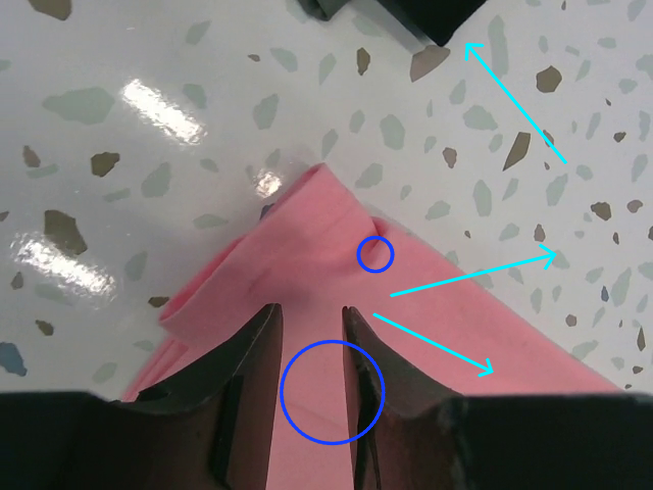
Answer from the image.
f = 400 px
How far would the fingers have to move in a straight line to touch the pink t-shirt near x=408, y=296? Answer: 7.3 centimeters
